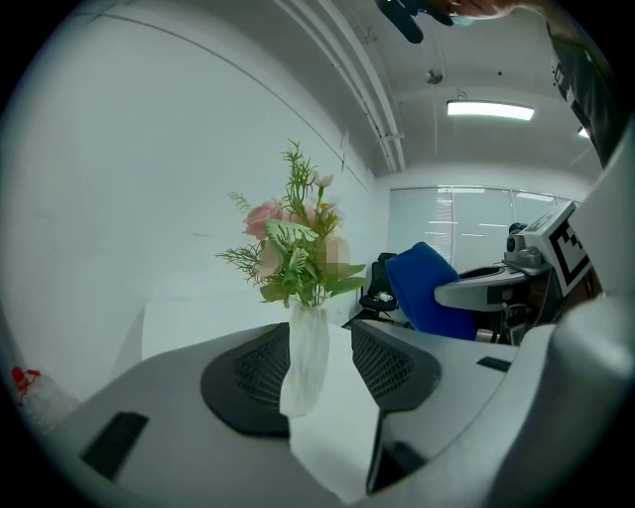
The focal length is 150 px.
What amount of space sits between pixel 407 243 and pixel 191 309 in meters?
2.507

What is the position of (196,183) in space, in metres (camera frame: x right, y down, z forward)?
(-0.582, -0.307, 0.584)

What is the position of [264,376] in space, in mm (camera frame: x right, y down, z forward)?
(-28, 68, 63)

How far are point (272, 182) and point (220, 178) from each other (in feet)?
1.143

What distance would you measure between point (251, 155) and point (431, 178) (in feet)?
8.335

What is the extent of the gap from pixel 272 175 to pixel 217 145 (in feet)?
1.279

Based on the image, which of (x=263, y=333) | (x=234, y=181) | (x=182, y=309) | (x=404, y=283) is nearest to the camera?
(x=263, y=333)

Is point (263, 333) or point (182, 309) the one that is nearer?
point (263, 333)

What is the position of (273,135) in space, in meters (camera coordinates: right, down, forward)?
(-0.321, -0.805, 0.927)

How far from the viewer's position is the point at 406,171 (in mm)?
2159

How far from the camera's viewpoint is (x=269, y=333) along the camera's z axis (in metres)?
0.077

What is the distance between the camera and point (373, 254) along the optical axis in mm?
2268

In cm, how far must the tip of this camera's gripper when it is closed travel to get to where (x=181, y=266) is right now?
75.7

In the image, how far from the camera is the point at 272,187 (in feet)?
3.117

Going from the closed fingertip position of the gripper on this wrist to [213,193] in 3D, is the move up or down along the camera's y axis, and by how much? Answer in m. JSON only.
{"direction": "up", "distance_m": 0.321}

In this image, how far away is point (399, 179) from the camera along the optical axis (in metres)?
2.203

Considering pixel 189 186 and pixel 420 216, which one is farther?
pixel 420 216

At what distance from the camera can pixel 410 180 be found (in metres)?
2.123

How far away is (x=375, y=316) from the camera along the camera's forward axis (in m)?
1.961

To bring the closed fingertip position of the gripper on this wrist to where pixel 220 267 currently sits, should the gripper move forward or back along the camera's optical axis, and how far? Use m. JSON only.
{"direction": "forward", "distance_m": 0.586}

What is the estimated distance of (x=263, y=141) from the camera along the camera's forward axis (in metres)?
0.868

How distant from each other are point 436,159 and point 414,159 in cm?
36.9

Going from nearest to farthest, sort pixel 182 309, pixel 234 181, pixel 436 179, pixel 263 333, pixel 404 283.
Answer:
1. pixel 263 333
2. pixel 404 283
3. pixel 182 309
4. pixel 234 181
5. pixel 436 179

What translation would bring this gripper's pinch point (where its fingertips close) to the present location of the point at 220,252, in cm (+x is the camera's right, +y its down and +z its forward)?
(-50.6, -2.3, 58.9)

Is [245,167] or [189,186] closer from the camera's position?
[189,186]

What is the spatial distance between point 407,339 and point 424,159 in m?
3.011

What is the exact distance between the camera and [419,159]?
205.5 cm
